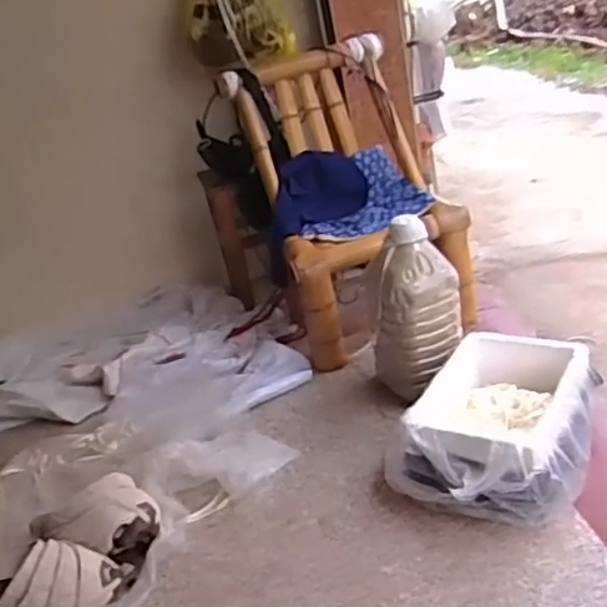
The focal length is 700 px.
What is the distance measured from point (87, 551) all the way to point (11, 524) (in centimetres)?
23.1

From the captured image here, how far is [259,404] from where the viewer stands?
1652mm

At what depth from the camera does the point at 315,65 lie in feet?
6.15

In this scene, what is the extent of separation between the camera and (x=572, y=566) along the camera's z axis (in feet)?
3.49

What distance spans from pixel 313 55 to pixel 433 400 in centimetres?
101.6

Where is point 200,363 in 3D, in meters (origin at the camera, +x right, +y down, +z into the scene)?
(-0.268, 0.158, 1.817)

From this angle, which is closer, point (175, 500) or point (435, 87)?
point (175, 500)

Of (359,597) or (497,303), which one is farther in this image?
(497,303)

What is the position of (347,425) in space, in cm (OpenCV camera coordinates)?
(9.7, 27.1, 152.2)

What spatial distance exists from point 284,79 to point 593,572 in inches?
54.12

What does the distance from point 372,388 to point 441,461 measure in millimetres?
472

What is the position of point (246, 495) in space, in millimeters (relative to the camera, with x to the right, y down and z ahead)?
(-113, 379, 1353)

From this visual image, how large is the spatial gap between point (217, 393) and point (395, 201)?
68.0 centimetres

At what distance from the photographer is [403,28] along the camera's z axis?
84.88 inches

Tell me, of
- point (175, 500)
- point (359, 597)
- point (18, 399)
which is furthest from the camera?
point (18, 399)

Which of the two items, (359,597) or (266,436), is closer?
(359,597)

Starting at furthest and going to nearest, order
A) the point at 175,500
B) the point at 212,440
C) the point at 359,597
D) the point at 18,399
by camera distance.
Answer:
the point at 18,399, the point at 212,440, the point at 175,500, the point at 359,597

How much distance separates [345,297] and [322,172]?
16.06 inches

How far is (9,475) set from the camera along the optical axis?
1504mm

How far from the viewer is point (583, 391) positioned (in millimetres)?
1276

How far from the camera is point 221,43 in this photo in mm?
1941

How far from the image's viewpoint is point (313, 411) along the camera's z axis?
1597 mm

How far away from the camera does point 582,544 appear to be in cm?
109.9
